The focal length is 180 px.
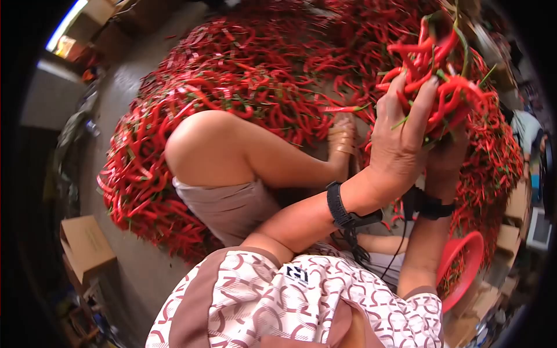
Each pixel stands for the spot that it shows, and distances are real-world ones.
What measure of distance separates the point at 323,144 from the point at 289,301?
475mm

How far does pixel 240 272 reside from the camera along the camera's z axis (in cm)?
15.6

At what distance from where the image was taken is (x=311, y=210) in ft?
0.83

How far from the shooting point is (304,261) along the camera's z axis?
0.24 meters

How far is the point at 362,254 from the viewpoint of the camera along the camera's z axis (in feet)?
1.42

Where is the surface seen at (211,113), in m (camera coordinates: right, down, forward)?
(-0.111, -0.100, 0.241)

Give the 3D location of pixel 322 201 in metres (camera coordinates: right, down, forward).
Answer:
(0.053, 0.032, 0.248)

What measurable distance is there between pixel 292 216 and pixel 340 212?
7.6 centimetres

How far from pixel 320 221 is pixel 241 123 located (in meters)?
0.19

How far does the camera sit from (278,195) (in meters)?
0.43

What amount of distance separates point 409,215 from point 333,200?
181mm

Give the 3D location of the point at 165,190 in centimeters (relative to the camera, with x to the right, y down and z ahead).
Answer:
(-26.3, 2.5, 32.9)

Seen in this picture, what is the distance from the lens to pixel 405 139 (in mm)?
157

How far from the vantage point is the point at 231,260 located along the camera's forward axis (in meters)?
0.17

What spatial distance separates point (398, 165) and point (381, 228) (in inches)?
19.56

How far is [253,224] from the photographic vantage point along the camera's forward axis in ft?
1.05

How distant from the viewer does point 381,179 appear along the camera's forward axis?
0.20 meters
